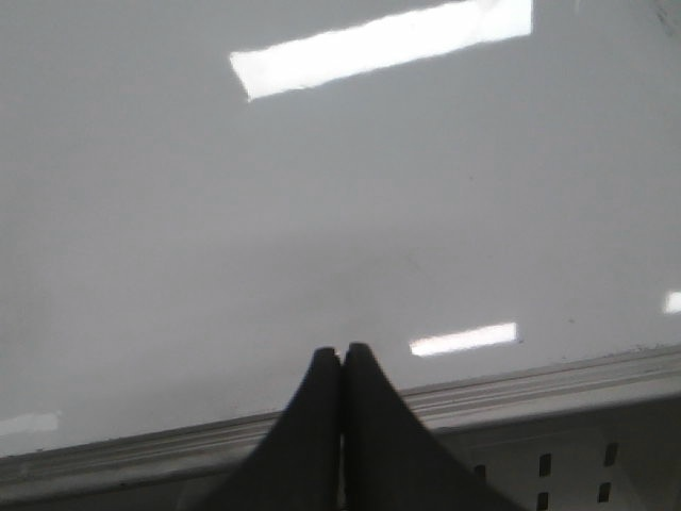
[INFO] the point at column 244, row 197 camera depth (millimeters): 246
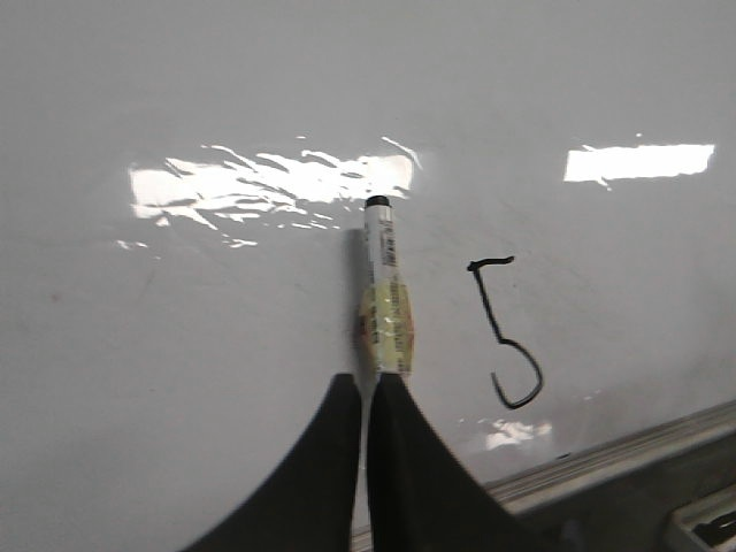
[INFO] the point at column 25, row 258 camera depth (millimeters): 242
